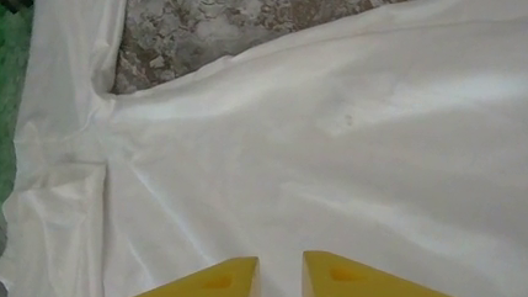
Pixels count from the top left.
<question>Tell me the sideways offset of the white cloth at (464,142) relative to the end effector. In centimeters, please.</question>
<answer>7.2 to the right</answer>
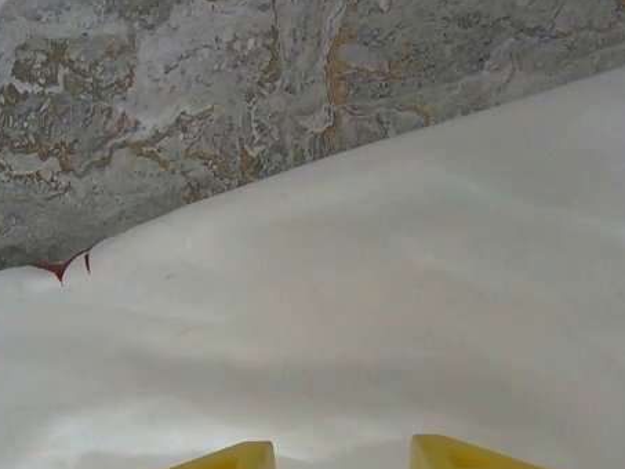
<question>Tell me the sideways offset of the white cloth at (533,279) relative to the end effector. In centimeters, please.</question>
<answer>4.8 to the right</answer>
